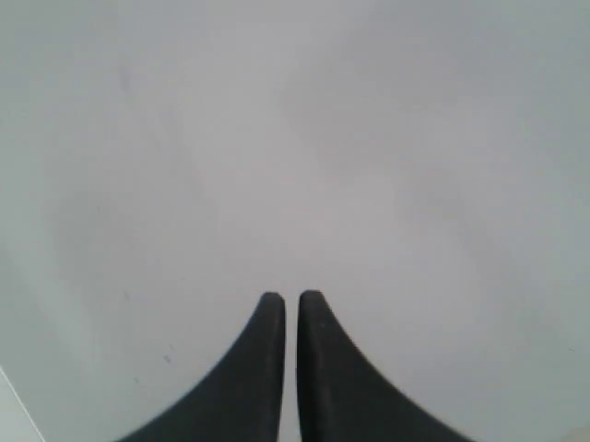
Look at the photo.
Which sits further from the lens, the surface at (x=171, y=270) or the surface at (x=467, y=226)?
the surface at (x=171, y=270)
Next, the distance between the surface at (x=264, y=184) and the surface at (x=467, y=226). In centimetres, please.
I get 30.9 centimetres.
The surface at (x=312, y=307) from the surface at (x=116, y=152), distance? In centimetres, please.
~75.2 centimetres
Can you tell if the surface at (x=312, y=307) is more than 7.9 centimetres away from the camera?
Yes
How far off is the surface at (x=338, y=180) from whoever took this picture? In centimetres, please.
Around 68.7 centimetres.
